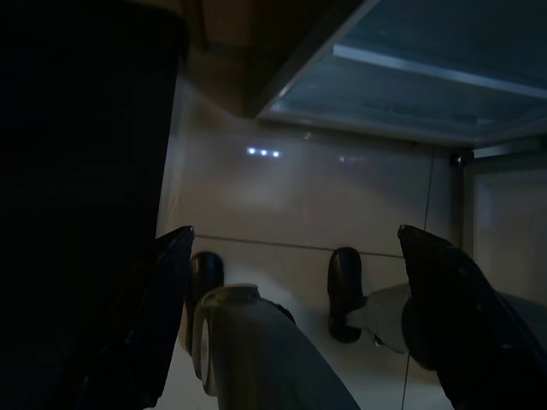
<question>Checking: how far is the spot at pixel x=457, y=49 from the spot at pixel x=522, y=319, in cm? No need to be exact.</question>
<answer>42 centimeters.</answer>
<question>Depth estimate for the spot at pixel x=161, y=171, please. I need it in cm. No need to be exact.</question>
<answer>61 centimeters.</answer>
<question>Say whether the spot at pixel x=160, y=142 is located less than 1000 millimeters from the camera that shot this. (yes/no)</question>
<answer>Yes.</answer>
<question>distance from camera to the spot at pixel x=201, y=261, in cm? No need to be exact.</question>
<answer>62 centimeters.</answer>
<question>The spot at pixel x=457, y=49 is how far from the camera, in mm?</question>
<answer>404 millimeters.</answer>
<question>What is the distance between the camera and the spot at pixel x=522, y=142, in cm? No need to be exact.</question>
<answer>62 centimeters.</answer>
